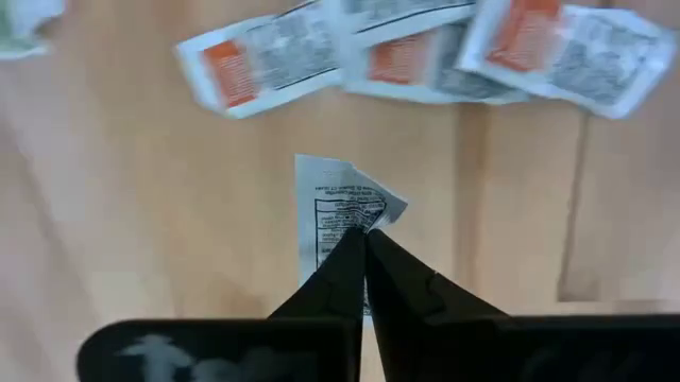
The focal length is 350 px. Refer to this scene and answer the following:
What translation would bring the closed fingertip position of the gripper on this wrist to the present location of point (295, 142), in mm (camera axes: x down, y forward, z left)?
(-37, 25, 26)

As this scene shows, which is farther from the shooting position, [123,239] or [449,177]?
[123,239]

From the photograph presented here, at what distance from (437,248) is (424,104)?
6.1cm

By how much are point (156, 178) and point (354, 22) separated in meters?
0.102

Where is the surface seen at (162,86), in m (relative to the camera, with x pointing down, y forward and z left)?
(-0.040, 0.130, 0.066)

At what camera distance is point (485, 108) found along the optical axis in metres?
0.123

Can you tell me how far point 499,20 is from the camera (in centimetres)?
11.0

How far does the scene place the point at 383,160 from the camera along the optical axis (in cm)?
13.4

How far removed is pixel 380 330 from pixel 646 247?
0.124 m

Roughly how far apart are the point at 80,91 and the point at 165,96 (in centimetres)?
3.4

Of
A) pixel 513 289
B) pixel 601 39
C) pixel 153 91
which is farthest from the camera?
pixel 513 289

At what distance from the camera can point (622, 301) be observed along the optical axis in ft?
0.487

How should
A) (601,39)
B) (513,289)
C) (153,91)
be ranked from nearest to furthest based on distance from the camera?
(601,39) → (153,91) → (513,289)

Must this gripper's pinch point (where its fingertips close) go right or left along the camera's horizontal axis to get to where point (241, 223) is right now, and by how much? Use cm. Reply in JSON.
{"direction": "left", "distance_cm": 5.2}

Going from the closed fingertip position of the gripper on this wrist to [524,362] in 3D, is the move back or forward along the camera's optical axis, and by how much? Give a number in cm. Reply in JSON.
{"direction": "back", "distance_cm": 7.4}

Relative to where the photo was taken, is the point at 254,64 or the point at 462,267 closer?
the point at 254,64

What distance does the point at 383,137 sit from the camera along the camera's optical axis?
131mm

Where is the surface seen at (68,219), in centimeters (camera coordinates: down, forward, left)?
(1.3, 15.9, 12.4)

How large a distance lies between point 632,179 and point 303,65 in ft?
0.422

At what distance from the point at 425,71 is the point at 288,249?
0.302 ft

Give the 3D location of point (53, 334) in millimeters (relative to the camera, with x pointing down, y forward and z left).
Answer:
(80, 191, 158)

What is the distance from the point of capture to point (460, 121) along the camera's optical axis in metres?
0.126

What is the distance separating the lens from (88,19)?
122mm

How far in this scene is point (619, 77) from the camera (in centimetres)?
11.5

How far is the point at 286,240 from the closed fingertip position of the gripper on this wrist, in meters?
0.054

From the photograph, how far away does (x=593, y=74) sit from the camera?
114 mm

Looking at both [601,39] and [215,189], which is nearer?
[601,39]
